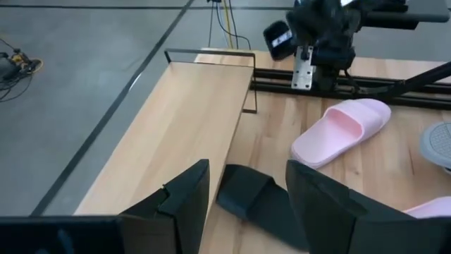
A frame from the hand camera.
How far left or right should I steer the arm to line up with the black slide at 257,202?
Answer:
Right by 1.7 in
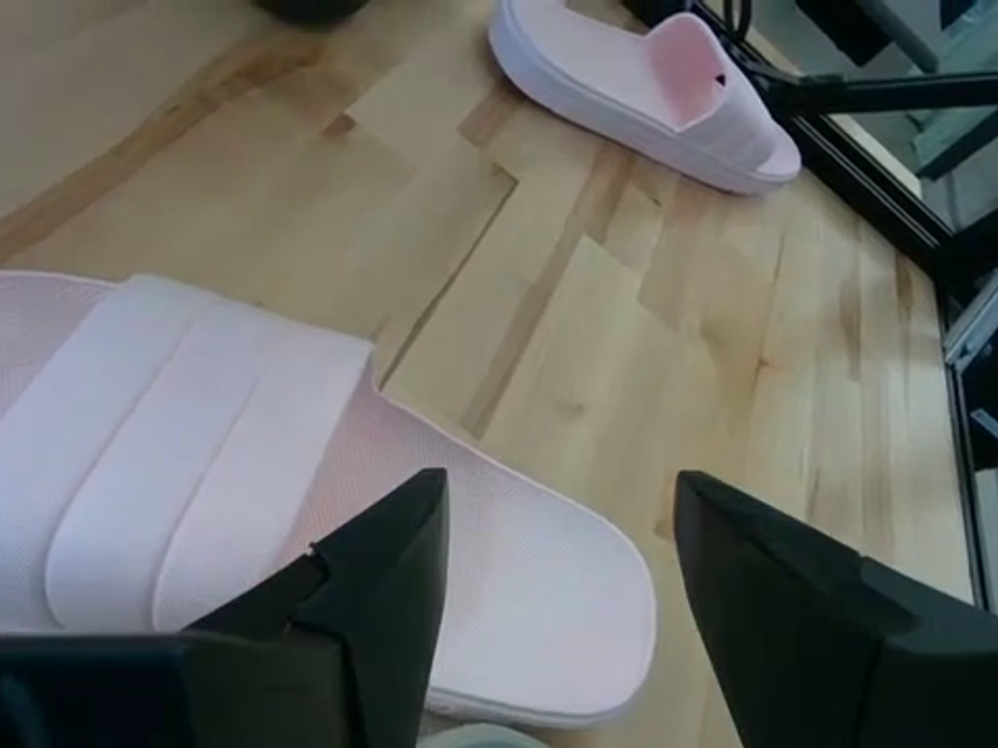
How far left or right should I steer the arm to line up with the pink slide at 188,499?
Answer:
Left by 3.2 in
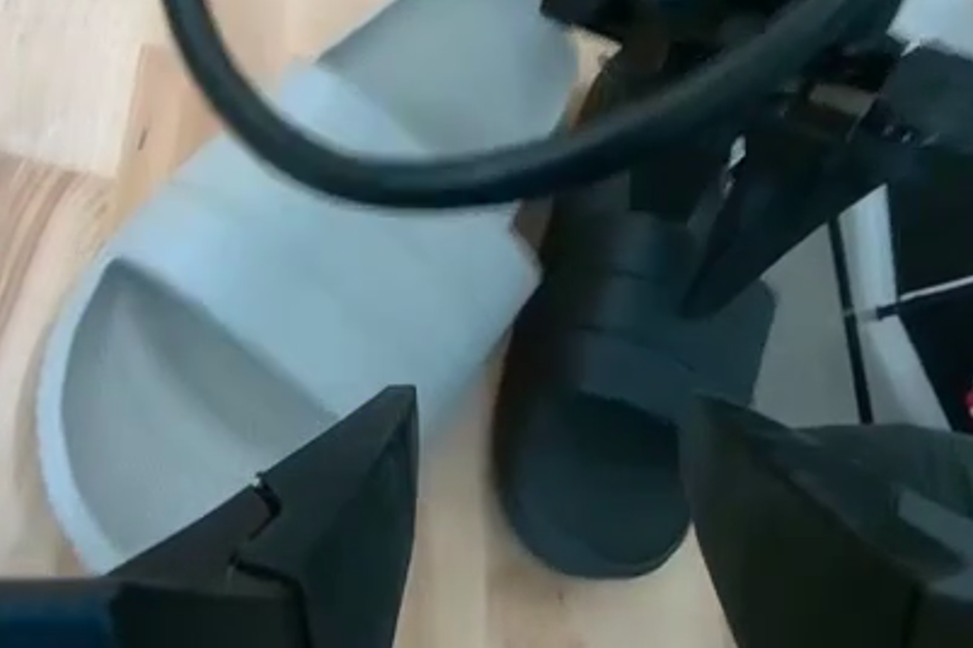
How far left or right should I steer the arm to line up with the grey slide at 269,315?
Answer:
Left by 2.5 in
